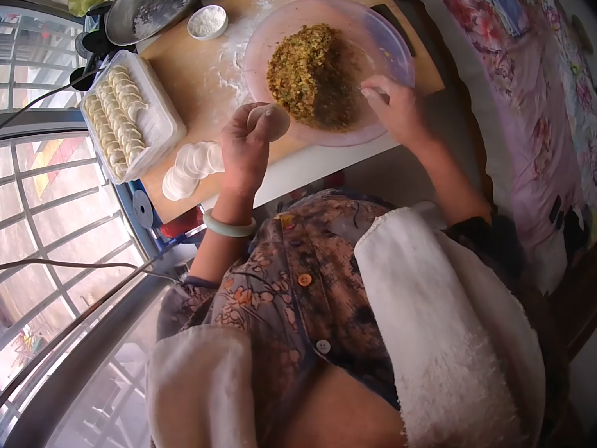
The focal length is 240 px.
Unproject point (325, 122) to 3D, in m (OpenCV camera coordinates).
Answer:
(0.050, -0.181, 0.402)

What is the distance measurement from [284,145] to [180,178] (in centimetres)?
24.3

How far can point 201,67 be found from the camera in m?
0.419

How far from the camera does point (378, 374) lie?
13.2 cm

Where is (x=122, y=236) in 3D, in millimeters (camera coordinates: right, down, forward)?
(-1508, 114, 1662)

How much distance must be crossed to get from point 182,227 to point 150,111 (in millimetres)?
324

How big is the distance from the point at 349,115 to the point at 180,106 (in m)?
0.374

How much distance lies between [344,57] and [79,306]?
10.650ft

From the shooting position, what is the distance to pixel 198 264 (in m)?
0.313

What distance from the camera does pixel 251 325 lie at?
19.5 cm

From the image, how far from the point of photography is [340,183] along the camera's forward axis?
1208 mm

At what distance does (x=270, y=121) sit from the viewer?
0.985ft

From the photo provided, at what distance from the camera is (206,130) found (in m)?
0.466

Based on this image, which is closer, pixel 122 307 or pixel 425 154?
pixel 425 154

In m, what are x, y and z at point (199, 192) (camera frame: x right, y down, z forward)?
(-0.224, -0.072, 0.509)

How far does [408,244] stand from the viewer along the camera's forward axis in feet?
0.518

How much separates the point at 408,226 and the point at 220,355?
0.571ft

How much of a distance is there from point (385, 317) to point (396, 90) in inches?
10.77

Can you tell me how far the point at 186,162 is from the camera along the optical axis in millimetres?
473
